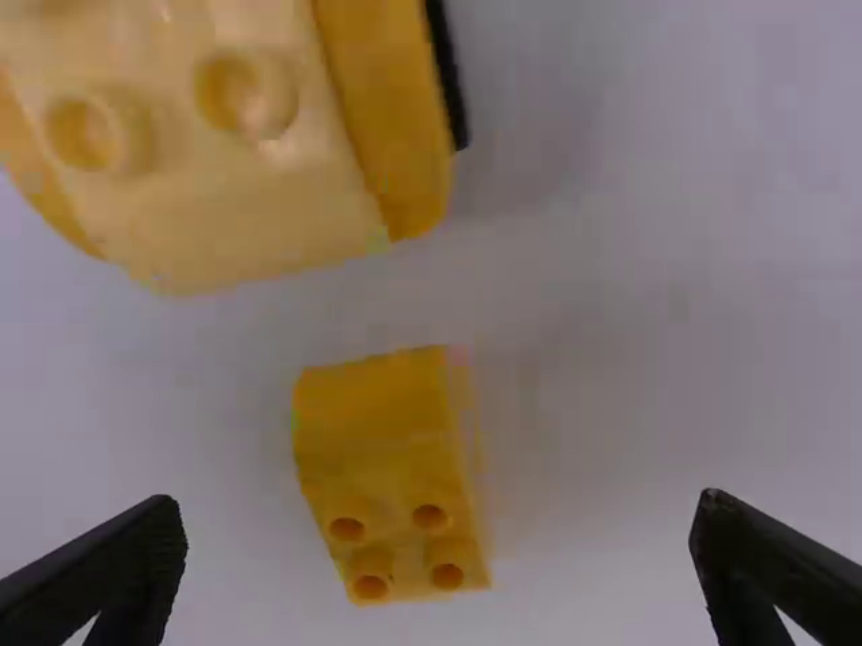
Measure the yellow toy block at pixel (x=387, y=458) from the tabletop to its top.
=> Around 2.4 cm.
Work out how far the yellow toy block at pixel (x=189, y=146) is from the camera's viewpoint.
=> Around 5.7 cm.
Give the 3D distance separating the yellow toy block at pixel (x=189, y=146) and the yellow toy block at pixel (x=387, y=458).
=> Around 6.2 cm.
